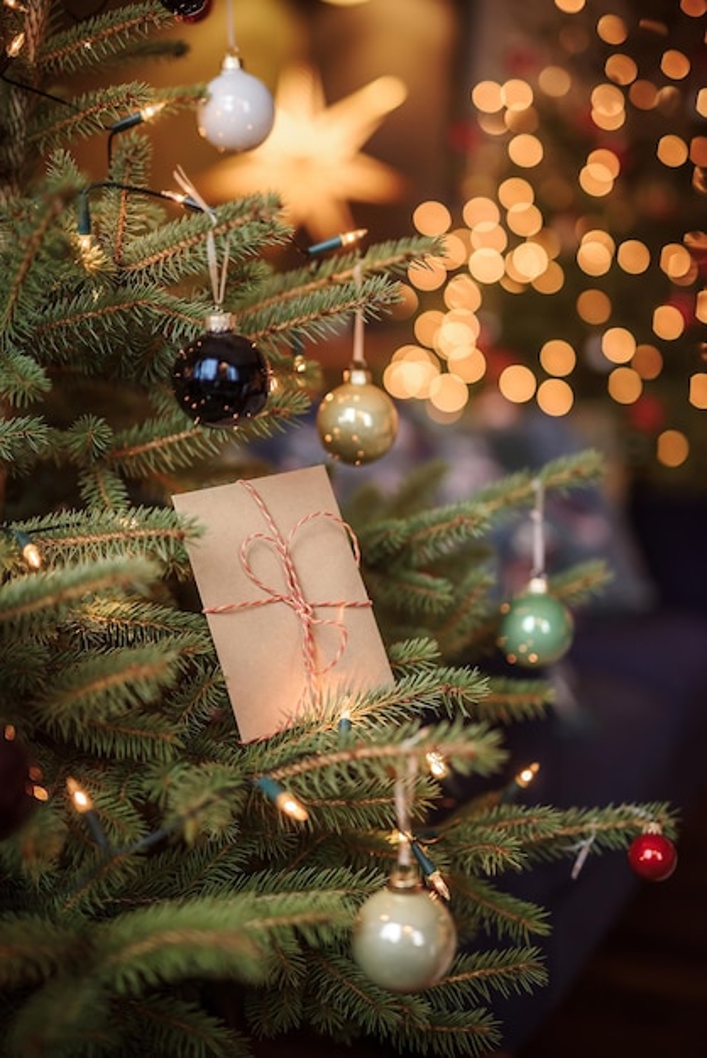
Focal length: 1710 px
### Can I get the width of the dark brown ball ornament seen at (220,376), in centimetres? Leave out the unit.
5.9

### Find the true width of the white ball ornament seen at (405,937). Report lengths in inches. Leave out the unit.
2.3

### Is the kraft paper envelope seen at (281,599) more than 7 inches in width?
Nope

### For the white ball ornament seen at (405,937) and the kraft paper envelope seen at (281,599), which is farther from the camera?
kraft paper envelope

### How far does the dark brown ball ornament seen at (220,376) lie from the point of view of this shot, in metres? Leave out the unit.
1.046

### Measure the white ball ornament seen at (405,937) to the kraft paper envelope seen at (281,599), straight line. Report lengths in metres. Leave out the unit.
0.244

